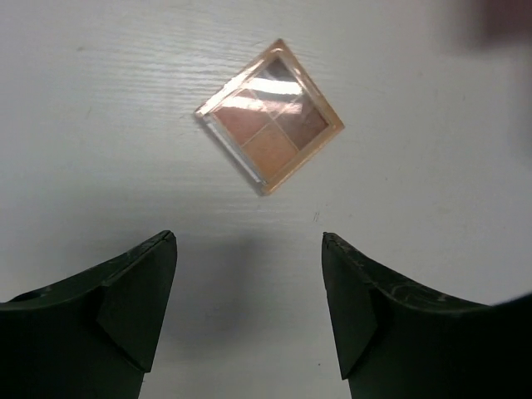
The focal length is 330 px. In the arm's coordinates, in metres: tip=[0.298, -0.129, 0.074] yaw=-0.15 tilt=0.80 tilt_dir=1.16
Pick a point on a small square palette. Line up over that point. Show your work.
Small square palette: at (270, 116)
Spot straight below the gripper: (227, 217)
Error right in the image ≈ 0.027 m
Error up in the image ≈ 0.063 m
Image right, in the arm's axes = (cos(yaw), sin(yaw)) = (cos(-0.15), sin(-0.15)) = (0.989, -0.149)
Image up, in the arm's axes = (-sin(yaw), cos(yaw)) = (0.149, 0.989)
Move = error right × image right + error up × image up = 0.027 × (0.989, -0.149) + 0.063 × (0.149, 0.989) = (0.036, 0.058) m
New position = tip + move = (0.298, -0.129) + (0.036, 0.058) = (0.334, -0.071) m
Length of the move = √(0.036² + 0.058²) = 0.068 m
Lined up to begin with (within 0.02 m)? 0.068 ≥ 0.02, so no
